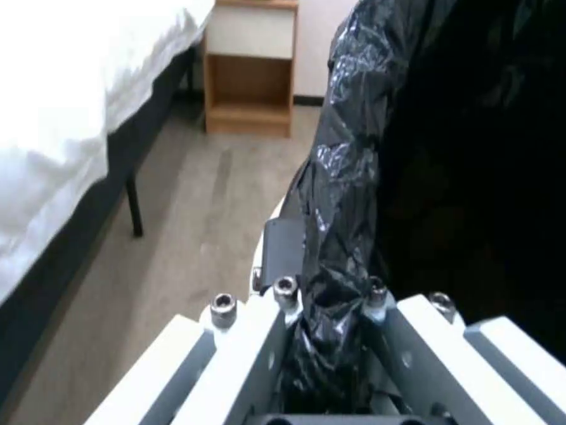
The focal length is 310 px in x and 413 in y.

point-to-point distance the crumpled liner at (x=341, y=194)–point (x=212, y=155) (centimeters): 124.4
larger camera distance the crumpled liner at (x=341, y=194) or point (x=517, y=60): point (x=517, y=60)
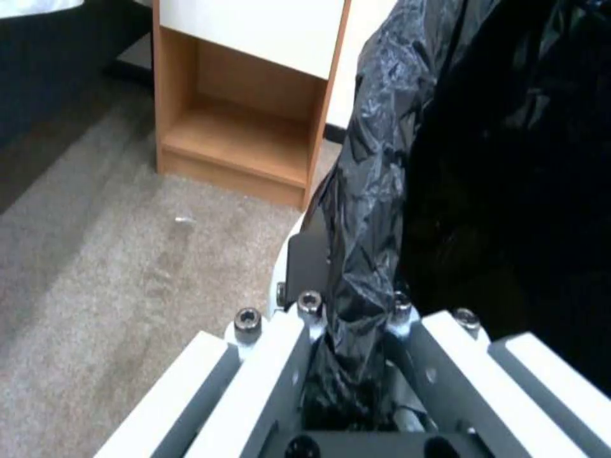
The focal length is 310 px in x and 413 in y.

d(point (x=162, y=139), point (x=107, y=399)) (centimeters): 47.0
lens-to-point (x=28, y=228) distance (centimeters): 58.8
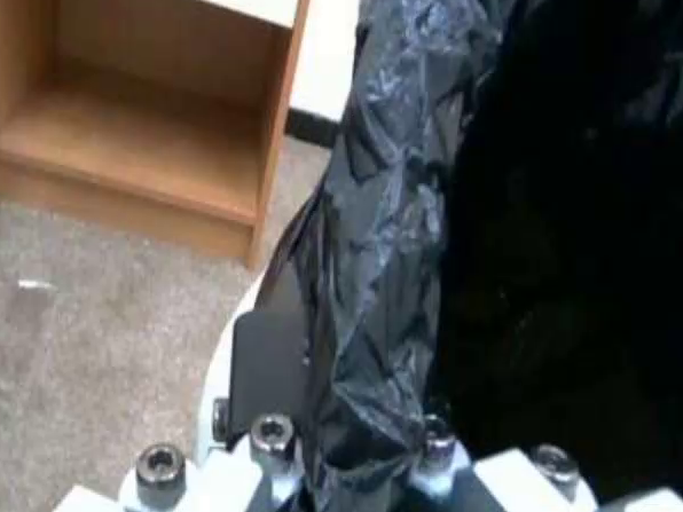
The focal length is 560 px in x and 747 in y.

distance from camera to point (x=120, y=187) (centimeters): 74.3
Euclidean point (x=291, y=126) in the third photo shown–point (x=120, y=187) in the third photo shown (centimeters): 44.3
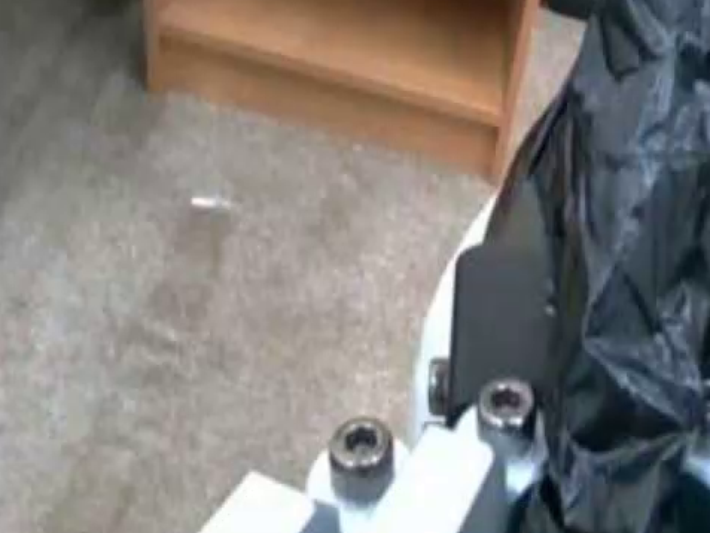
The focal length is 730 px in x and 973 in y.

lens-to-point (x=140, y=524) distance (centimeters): 53.4
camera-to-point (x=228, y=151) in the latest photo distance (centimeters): 78.2
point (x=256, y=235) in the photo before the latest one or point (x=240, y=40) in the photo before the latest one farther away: point (x=240, y=40) in the photo before the latest one
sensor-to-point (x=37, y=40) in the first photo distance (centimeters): 32.1
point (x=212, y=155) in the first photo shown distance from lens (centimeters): 129.0
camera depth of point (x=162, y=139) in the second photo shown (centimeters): 75.6
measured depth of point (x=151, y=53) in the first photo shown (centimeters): 66.4
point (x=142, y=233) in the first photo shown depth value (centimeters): 90.8
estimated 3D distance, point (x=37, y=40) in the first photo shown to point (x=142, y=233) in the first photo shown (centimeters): 63.4
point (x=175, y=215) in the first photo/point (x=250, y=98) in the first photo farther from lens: point (x=250, y=98) in the first photo
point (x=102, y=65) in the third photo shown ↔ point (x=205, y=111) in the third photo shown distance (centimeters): 19.5
